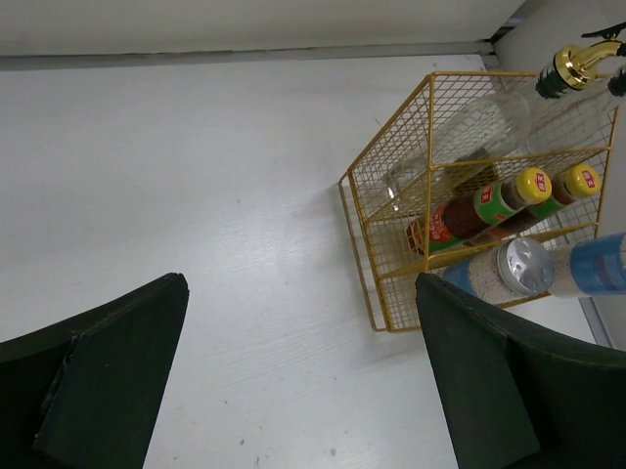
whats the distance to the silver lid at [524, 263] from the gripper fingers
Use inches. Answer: 11.8 in
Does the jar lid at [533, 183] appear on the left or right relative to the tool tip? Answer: right
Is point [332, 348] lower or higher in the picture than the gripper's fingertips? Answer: lower
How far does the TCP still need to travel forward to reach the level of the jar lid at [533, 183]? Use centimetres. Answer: 17.6 cm
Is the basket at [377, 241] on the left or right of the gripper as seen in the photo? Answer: right
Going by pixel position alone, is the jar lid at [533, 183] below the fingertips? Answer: no
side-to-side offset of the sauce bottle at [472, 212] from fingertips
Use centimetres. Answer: right 17.3 cm
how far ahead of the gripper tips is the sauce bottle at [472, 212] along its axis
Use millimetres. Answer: 195 mm
